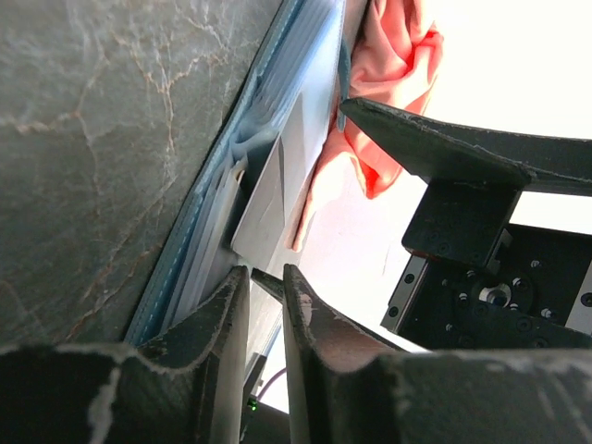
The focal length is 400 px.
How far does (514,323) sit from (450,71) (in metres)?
0.53

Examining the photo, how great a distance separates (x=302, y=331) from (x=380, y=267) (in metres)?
0.61

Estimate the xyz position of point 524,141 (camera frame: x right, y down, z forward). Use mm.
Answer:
(97, -35, 177)

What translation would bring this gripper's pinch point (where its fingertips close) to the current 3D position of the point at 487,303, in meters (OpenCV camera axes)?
(0.099, 0.018, 0.039)

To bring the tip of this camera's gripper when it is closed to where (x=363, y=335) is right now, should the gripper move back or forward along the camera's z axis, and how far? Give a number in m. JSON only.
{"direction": "back", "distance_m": 0.063}

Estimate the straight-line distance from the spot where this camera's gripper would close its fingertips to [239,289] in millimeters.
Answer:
29

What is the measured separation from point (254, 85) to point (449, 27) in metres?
0.58

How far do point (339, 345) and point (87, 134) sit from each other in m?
0.06

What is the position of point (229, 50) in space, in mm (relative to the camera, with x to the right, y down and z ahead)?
(-17, -44, 101)

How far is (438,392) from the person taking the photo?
1.27 inches

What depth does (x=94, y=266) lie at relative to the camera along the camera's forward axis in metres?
0.07

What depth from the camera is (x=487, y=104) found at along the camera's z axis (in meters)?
0.61

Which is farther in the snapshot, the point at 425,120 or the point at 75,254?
the point at 425,120

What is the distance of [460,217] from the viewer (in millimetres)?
211

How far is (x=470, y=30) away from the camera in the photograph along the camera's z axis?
591 millimetres

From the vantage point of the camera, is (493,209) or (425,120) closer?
(425,120)

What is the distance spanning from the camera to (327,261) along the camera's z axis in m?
0.69

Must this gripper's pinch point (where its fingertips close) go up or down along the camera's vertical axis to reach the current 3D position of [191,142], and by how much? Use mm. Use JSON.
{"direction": "up", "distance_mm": 38}

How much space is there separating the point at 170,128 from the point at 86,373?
0.204 ft

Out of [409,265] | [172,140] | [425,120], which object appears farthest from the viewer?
[409,265]

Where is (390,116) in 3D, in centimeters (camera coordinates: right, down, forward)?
(4.2, -4.8, 18.3)

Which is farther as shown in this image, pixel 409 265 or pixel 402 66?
pixel 402 66

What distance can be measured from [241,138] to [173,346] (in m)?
0.07

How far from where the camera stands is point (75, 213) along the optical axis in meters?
0.06

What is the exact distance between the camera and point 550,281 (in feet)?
0.61

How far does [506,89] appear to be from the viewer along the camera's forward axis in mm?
598

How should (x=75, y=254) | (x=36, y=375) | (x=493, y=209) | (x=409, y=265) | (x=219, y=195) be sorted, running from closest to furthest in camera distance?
(x=36, y=375)
(x=75, y=254)
(x=219, y=195)
(x=493, y=209)
(x=409, y=265)
